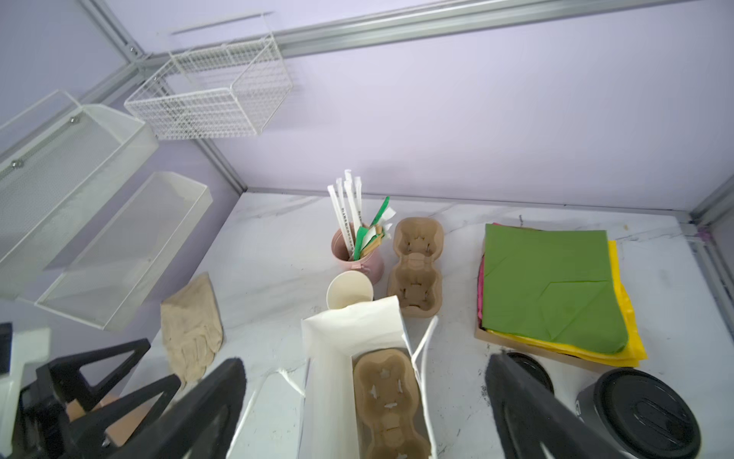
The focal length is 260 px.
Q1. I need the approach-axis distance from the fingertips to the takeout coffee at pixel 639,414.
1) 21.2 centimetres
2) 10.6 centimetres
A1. 2

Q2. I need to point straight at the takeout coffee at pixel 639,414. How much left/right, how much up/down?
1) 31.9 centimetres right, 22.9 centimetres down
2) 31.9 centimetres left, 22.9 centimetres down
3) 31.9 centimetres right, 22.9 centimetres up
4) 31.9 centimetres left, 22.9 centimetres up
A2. 1

